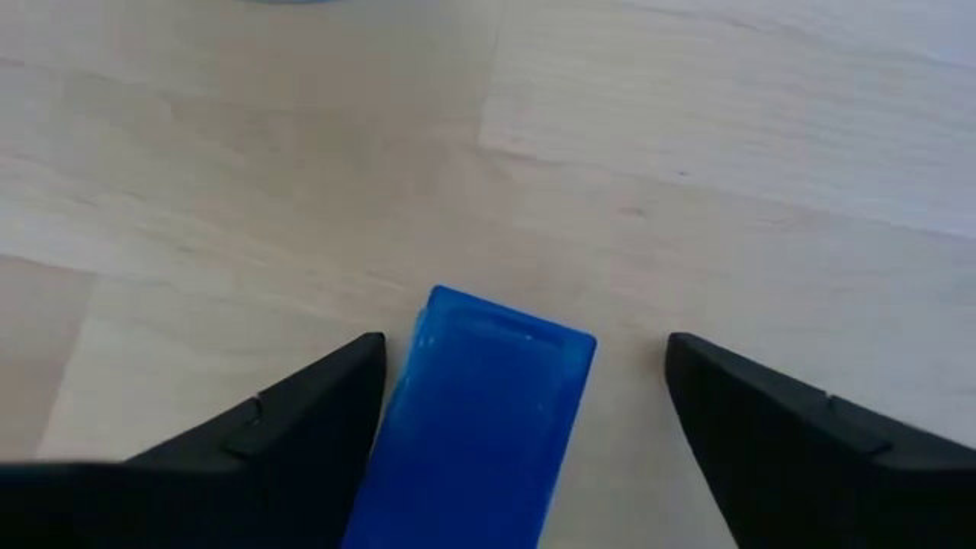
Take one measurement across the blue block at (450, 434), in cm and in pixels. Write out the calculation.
Real size ≈ 3.2 cm
Edge pixels: (385, 415), (560, 467)
Size in the image = √((560 − 385)² + (467 − 415)²) = 183 px
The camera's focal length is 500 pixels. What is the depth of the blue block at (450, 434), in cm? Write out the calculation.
Distance from the camera = focal length × real size ÷ size in the image = 500 × 3.2 ÷ 183 = 8.7 cm
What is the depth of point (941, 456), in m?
0.057
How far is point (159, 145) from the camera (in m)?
0.108
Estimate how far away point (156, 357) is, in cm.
10.1
